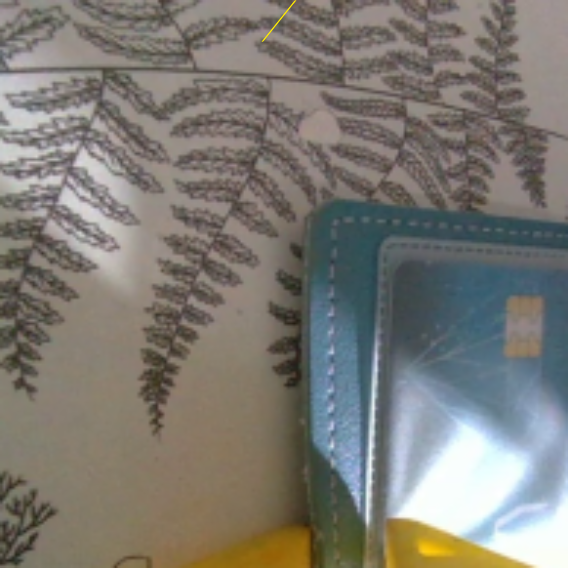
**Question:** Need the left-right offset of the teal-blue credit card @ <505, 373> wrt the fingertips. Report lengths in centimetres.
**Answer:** 2.8 cm to the right

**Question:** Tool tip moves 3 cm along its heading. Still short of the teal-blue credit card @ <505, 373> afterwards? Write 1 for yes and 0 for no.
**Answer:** 0

